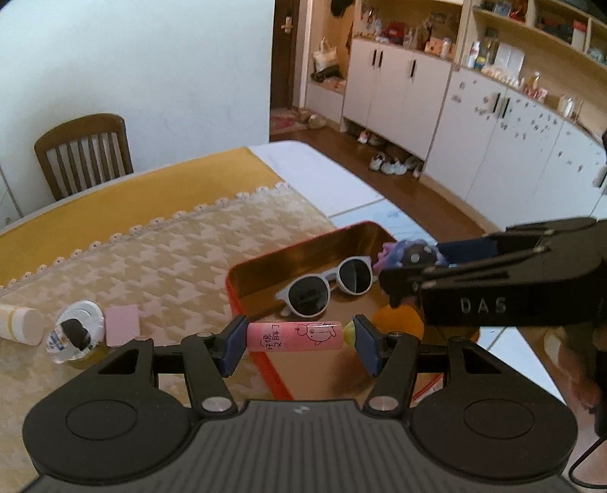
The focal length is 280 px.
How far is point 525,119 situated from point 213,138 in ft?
5.66

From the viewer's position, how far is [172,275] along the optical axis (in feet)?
1.04

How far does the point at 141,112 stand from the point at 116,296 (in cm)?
96.9

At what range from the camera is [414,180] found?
203.1 centimetres

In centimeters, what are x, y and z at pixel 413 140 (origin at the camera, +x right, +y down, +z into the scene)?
(85.5, -84.9, 191.0)

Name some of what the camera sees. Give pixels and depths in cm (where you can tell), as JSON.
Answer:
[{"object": "pink tube", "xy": [296, 335], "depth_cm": 14.2}, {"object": "cream houndstooth runner", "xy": [159, 258], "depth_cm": 33.5}, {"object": "clear round container", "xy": [76, 330]}, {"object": "white bottle", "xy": [21, 325]}, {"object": "red-rimmed metal tin", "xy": [303, 246], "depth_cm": 28.8}, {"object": "pink eraser-like block", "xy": [121, 324], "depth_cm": 24.3}]

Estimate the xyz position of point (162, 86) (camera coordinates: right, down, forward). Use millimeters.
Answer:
(-547, -662, 887)

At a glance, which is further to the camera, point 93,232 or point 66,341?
point 93,232

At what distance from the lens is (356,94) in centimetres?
217.9

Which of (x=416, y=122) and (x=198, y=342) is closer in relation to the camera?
(x=198, y=342)

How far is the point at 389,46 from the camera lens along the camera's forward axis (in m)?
1.67

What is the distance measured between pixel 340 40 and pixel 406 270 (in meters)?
3.06

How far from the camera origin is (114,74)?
0.73 meters

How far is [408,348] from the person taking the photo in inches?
3.50

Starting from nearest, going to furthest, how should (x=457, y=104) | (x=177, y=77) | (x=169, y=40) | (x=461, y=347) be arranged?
1. (x=461, y=347)
2. (x=169, y=40)
3. (x=177, y=77)
4. (x=457, y=104)

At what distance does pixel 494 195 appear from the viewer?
150.0 cm

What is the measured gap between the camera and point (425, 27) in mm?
1573

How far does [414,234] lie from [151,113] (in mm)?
1081
